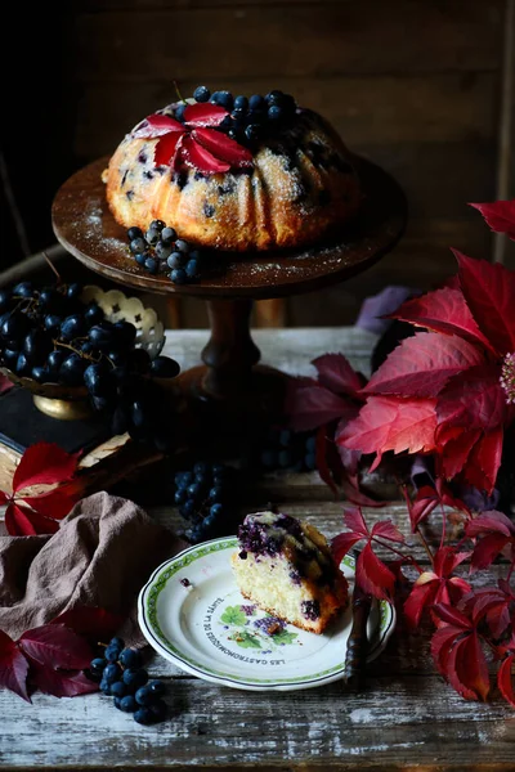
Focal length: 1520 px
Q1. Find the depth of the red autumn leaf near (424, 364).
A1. About 1.20 m.

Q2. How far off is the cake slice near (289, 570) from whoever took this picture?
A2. Somewhere near 1.14 m.

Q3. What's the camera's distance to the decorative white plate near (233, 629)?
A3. Somewhere near 1.15 m.

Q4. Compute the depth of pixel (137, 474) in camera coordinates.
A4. It's roughly 1.32 m from the lens.

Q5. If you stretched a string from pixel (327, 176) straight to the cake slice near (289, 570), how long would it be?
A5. 0.35 m

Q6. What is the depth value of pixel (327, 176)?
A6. Depth: 1.28 m.

